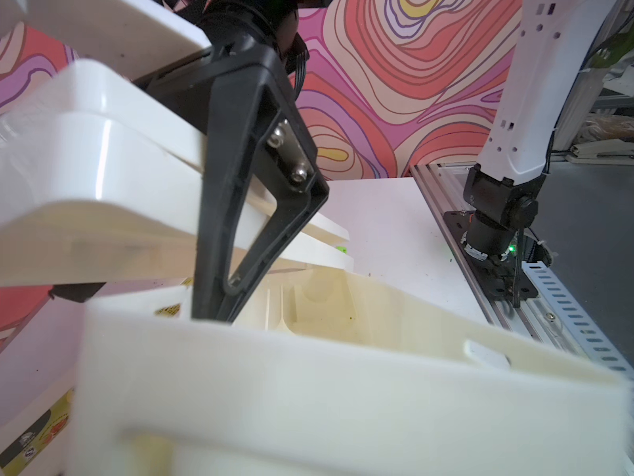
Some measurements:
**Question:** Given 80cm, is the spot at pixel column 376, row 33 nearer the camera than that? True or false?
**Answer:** True

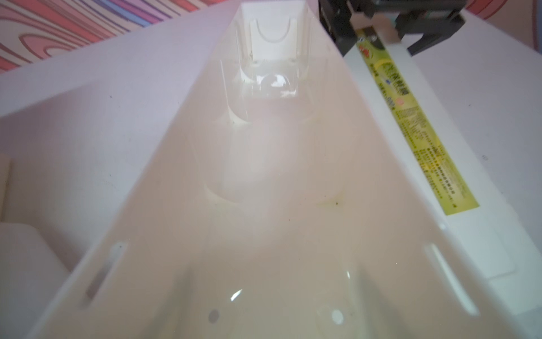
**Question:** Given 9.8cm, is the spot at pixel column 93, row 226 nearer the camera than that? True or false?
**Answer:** False

